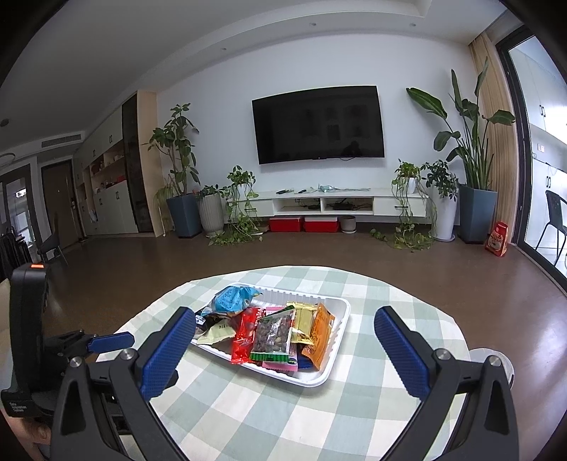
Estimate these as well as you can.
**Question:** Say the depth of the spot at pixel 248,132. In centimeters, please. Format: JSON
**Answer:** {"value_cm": 222.6}

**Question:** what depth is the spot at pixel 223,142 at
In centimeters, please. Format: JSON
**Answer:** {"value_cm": 235.6}

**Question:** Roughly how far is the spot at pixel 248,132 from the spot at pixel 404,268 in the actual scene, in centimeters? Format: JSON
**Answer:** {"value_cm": 211.6}

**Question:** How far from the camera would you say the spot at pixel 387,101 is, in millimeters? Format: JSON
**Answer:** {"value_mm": 1652}

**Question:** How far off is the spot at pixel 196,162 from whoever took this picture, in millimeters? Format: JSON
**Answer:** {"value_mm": 2562}

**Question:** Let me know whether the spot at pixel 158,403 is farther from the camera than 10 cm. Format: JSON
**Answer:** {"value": true}

